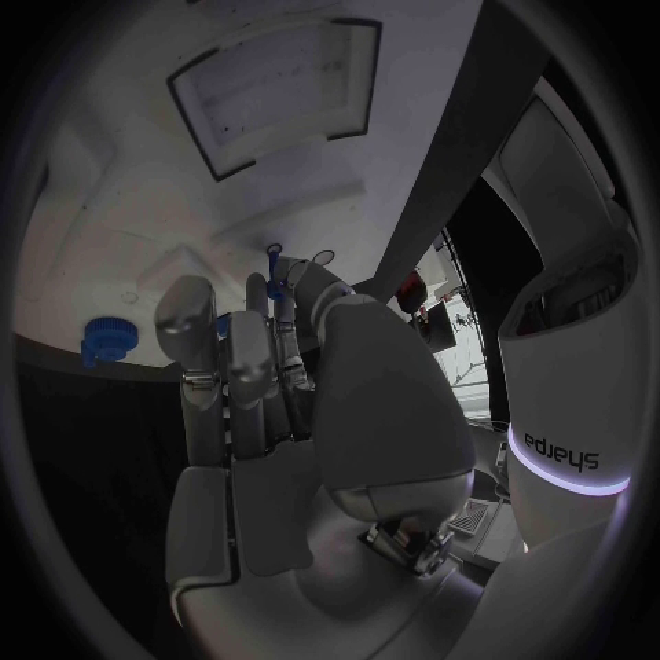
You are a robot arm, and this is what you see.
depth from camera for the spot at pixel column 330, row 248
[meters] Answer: approximately 0.159 m
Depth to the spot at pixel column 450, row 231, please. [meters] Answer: approximately 1.011 m
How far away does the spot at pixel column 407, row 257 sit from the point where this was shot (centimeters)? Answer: approximately 25.9 cm
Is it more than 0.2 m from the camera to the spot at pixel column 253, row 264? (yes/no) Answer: no
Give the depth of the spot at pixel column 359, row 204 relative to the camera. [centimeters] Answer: approximately 12.3 cm
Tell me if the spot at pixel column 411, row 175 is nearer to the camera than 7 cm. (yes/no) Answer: no
